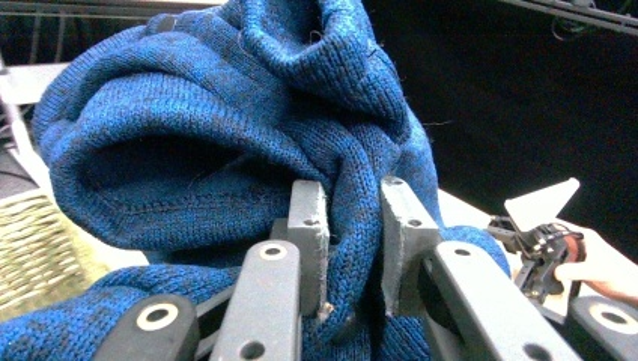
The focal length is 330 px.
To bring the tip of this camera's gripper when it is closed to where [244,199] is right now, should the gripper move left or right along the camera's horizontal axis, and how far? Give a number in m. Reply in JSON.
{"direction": "left", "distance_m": 0.034}

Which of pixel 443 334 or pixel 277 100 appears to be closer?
pixel 443 334

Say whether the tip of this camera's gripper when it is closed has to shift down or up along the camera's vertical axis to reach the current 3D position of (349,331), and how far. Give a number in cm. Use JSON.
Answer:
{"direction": "down", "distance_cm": 3.4}

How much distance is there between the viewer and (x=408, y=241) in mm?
77

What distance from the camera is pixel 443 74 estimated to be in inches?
41.28

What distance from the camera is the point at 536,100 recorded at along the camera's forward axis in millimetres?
891

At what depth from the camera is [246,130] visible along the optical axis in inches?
3.58

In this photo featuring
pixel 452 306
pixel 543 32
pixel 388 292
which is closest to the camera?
pixel 452 306

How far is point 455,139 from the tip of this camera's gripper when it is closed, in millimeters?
1076

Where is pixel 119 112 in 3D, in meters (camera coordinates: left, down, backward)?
(0.053, -0.018, -0.085)

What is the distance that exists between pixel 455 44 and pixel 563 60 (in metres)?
0.289

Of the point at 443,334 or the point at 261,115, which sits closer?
the point at 443,334

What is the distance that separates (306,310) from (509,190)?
3.626 feet

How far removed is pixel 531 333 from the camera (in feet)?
0.165

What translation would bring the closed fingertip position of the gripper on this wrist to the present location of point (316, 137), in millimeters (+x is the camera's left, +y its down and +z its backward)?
(10, -20, 18)

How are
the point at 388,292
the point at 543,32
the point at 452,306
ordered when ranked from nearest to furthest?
the point at 452,306 < the point at 388,292 < the point at 543,32

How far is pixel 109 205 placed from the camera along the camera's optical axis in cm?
10.1

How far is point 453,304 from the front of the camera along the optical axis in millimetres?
61

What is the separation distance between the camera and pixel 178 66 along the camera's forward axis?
94 mm

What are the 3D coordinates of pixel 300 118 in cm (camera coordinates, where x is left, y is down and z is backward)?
(0.6, -1.9, -9.8)

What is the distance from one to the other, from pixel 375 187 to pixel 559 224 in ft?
1.411

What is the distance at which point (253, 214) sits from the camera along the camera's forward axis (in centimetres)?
10.5

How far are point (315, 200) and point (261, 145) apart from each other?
22mm

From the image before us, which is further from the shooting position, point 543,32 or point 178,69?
point 543,32

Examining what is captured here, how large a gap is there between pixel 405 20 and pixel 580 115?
58.2 centimetres

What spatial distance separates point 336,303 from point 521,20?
3.394 feet

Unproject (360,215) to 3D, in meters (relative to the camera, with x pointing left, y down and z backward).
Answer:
(-0.011, 0.010, -0.089)
